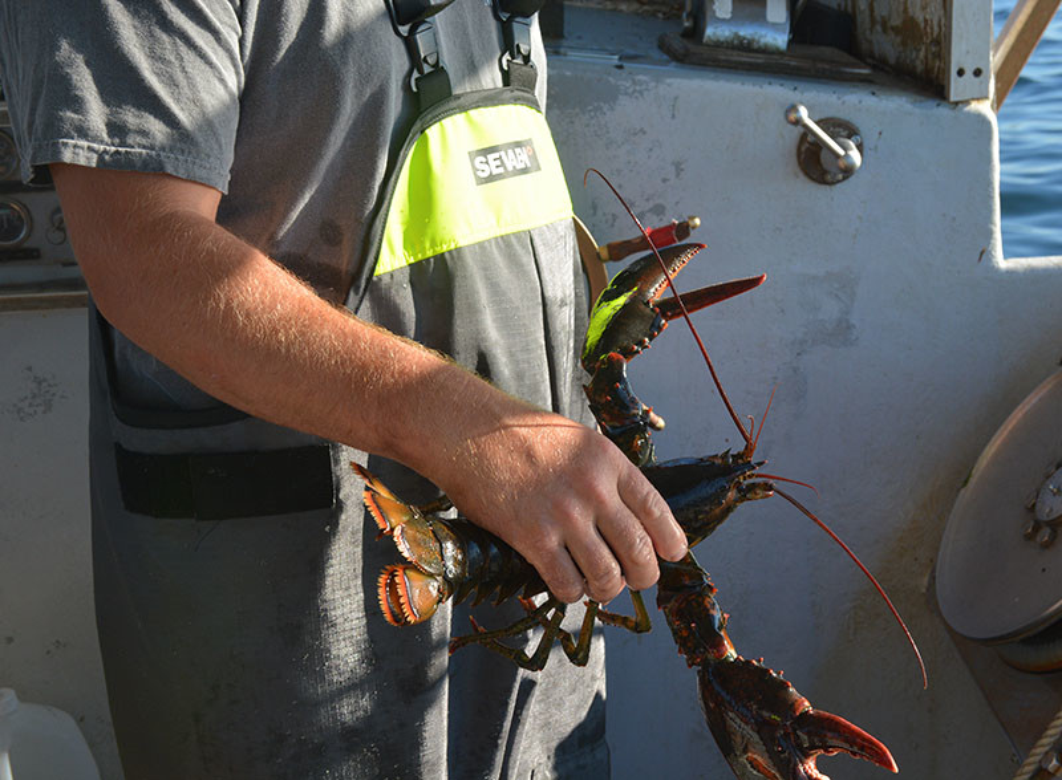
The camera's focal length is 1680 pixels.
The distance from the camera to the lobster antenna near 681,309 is 1.23 m.
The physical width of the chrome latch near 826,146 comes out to 0.06 m.
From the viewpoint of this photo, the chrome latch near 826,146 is 1.44 m away.
